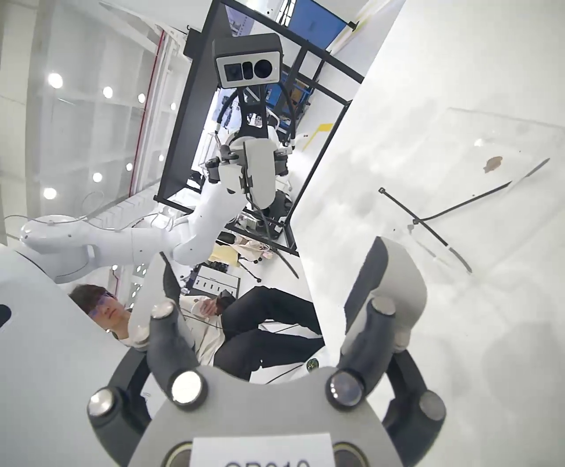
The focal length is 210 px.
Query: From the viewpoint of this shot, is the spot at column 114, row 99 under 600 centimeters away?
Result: Yes.
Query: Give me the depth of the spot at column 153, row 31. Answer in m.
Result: Roughly 2.828 meters.
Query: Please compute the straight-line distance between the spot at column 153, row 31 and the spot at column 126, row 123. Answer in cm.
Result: Roughly 140.0 centimeters.
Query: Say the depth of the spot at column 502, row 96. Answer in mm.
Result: Roughly 163 millimeters.
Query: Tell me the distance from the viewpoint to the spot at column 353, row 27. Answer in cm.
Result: Roughly 225.5 centimeters.
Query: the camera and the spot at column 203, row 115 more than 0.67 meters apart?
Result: Yes.
